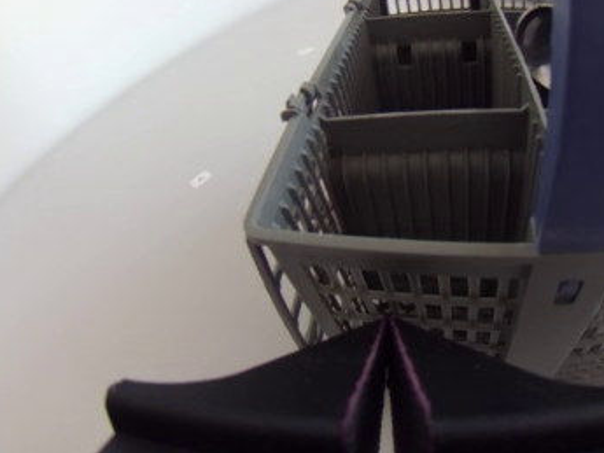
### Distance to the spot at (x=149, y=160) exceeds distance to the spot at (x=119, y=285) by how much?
11.3 cm.

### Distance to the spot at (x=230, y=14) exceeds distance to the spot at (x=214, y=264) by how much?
38.5 cm.

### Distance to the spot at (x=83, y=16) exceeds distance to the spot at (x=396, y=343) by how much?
41.1 cm.

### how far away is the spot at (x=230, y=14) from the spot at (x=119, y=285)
56.1 cm.

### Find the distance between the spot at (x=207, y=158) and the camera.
35.4 cm.

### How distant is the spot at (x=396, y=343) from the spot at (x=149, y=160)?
37.0 cm.

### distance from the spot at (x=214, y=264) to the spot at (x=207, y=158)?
13.0 cm.

